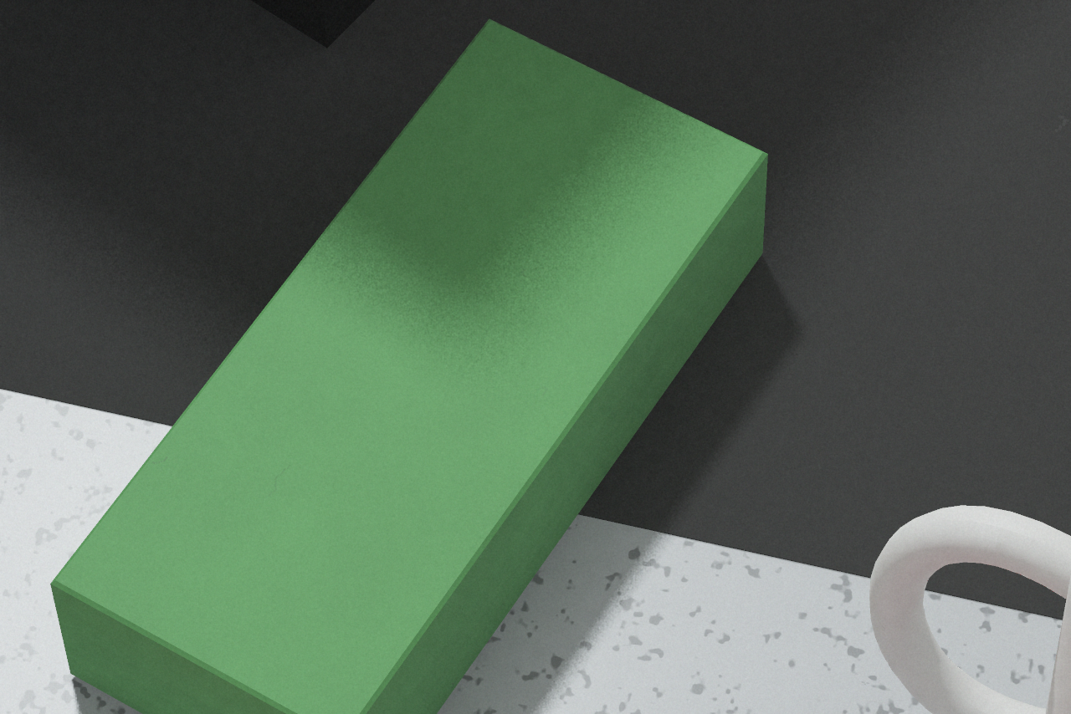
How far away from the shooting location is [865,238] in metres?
0.88

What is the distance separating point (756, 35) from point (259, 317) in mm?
144

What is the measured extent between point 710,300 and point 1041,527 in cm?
14.3

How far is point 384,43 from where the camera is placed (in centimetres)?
90.9

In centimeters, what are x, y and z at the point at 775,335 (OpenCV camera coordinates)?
(4.9, -0.4, 86.7)

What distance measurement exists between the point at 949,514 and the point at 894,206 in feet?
0.52

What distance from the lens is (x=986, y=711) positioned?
0.79 metres

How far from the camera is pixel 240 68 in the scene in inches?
35.67

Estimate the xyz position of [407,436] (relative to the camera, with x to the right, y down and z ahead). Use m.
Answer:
(-0.025, 0.015, 0.811)

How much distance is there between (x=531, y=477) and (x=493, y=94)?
9.1cm

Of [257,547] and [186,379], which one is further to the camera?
[186,379]

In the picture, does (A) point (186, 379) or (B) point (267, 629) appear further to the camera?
(A) point (186, 379)

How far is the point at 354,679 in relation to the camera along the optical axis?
0.78 meters

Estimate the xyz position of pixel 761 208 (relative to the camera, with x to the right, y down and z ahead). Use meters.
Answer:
(0.046, -0.030, 0.861)

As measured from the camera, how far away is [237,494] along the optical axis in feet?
2.64

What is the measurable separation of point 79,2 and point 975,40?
194mm

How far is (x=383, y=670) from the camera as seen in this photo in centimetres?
78.4

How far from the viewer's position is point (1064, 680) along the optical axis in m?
0.73

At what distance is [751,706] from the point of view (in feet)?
2.69

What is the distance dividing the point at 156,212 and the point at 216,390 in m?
0.08
